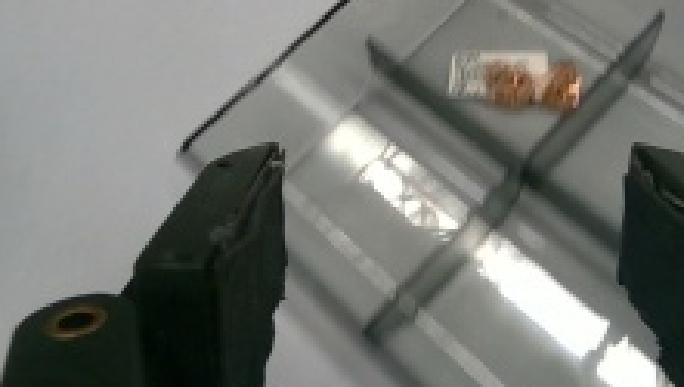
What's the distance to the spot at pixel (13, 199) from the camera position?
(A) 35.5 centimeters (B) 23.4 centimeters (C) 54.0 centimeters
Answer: B
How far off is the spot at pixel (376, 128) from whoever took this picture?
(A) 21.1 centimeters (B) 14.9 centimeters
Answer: A
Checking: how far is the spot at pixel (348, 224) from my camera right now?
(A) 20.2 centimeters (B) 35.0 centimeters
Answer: A
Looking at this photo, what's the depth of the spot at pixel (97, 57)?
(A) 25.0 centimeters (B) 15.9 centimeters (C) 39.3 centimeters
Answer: A
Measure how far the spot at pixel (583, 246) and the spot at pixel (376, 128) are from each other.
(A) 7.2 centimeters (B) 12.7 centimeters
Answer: A
